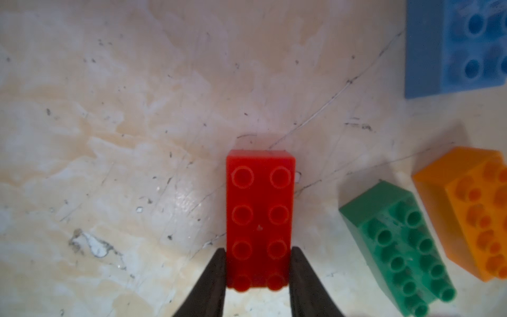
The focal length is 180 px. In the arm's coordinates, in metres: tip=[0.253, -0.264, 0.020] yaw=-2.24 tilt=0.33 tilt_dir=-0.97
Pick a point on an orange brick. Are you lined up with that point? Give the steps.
Orange brick: at (462, 184)
Going straight down, the gripper lands at: (256, 257)
Gap right in the picture ~ 0.103 m
Gap up in the picture ~ 0.038 m
Picture right, in the arm's axes = (cos(yaw), sin(yaw)) = (cos(-2.24), sin(-2.24)) = (-0.620, -0.784)
Picture up, in the arm's axes = (-sin(yaw), cos(yaw)) = (0.784, -0.620)
Move = gap right * picture right + gap up * picture up = 0.103 * (-0.620, -0.784) + 0.038 * (0.784, -0.620) = (-0.034, -0.104) m
New position = tip + move = (0.253, -0.264) + (-0.034, -0.104) = (0.219, -0.368) m
Length of the move = sqrt((-0.034)**2 + (-0.104)**2) = 0.109 m
Lined up (within 0.02 m)? 0.109 >= 0.02, so no
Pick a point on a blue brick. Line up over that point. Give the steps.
Blue brick: at (456, 31)
Going straight down, the gripper lands at: (256, 257)
Gap right in the picture ~ 0.085 m
Gap up in the picture ~ 0.102 m
Picture right, in the arm's axes = (cos(yaw), sin(yaw)) = (cos(-2.24), sin(-2.24)) = (-0.620, -0.784)
Picture up, in the arm's axes = (-sin(yaw), cos(yaw)) = (0.784, -0.620)
Move = gap right * picture right + gap up * picture up = 0.085 * (-0.620, -0.784) + 0.102 * (0.784, -0.620) = (0.027, -0.130) m
New position = tip + move = (0.253, -0.264) + (0.027, -0.130) = (0.280, -0.394) m
Length of the move = sqrt(0.027**2 + (-0.130)**2) = 0.133 m
Lined up before the move (within 0.02 m)? 0.133 >= 0.02, so no
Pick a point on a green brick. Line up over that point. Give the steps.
Green brick: at (384, 219)
Going straight down, the gripper lands at: (256, 257)
Gap right in the picture ~ 0.063 m
Gap up in the picture ~ 0.022 m
Picture right, in the arm's axes = (cos(yaw), sin(yaw)) = (cos(-2.24), sin(-2.24)) = (-0.620, -0.784)
Picture up, in the arm's axes = (-sin(yaw), cos(yaw)) = (0.784, -0.620)
Move = gap right * picture right + gap up * picture up = 0.063 * (-0.620, -0.784) + 0.022 * (0.784, -0.620) = (-0.022, -0.063) m
New position = tip + move = (0.253, -0.264) + (-0.022, -0.063) = (0.231, -0.327) m
Length of the move = sqrt((-0.022)**2 + (-0.063)**2) = 0.067 m
Lined up before the move (within 0.02 m)? 0.067 >= 0.02, so no
